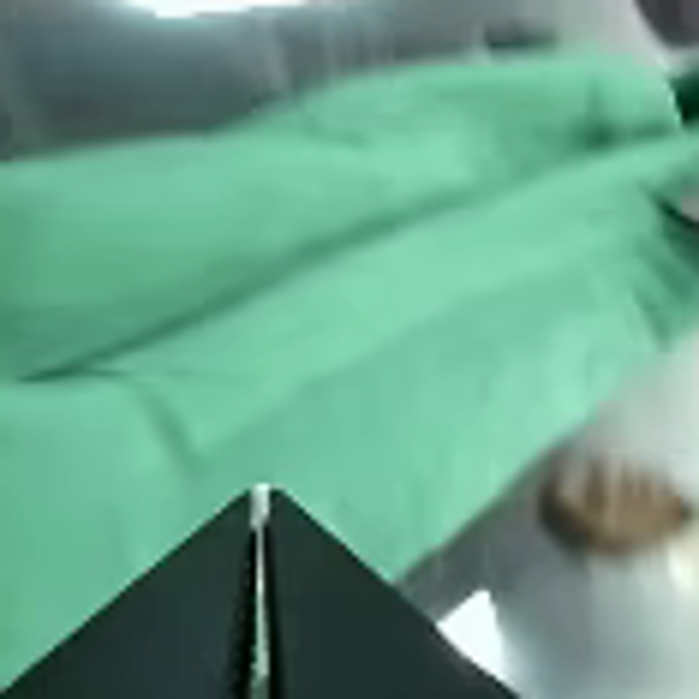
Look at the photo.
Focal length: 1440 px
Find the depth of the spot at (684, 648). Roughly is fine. 31 in
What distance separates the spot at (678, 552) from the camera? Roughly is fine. 30 in
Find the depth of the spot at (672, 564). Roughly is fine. 30 in
